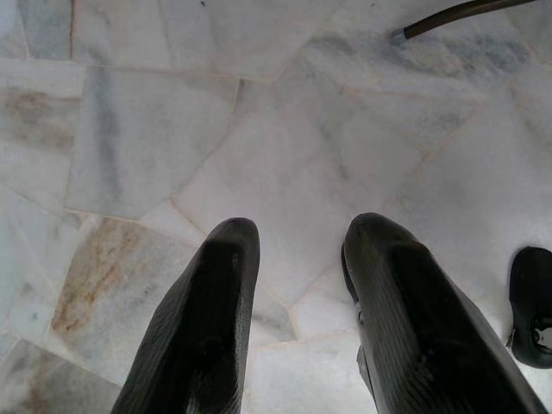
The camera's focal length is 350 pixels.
Q1. Find the distance between the pale marble floor at (258, 129) and the camera. Answer in millimeters. No need to be exact. Tell me briefly.
A1. About 685 millimeters from the camera.

Q2. the depth at the spot at pixel (349, 171)? Answer in millimeters. No need to be exact. Answer in a sentence.
A2. The depth is 655 millimeters.

Q3. Along the optical axis, what's the offset from the spot at pixel (506, 199) to the spot at pixel (152, 83)? Answer in millimeters. No need to be exact. Tell me briefly.
A3. 110 millimeters farther.

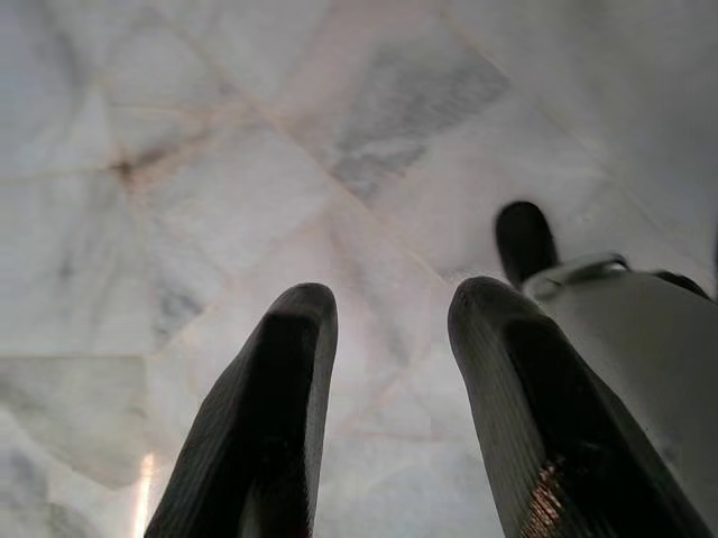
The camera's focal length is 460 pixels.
Q4. Find the distance between the spot at pixel (359, 335) and the camera. Answer in millimeters. No need to be exact. Tell me briefly.
A4. About 686 millimeters from the camera.

Q5. the depth at the spot at pixel (405, 216)? Answer in millimeters. No need to be exact. Answer in a sentence.
A5. The depth is 650 millimeters.

Q6. Along the optical axis, what's the offset from the spot at pixel (554, 334) to the spot at pixel (353, 339)? Answer in millimeters. No need to be exact. Tell me briefly.
A6. 618 millimeters farther.

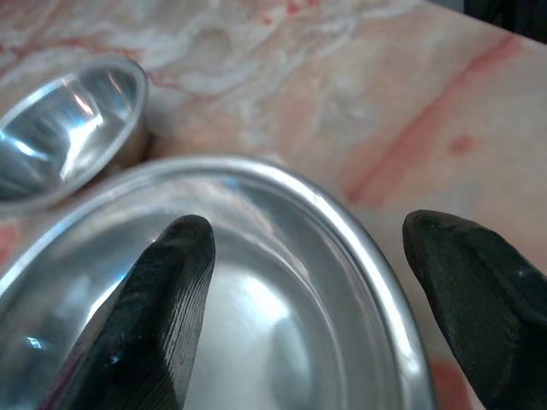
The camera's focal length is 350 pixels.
Q7. Find the distance between the small bowl at (67, 120) and the camera. Answer in millimeters. No need to be exact. Tell me briefly.
A7. About 240 millimeters from the camera.

Q8. the depth at the spot at pixel (250, 106)? Answer in millimeters. No need to be exact. Answer in a sentence.
A8. The depth is 229 millimeters.

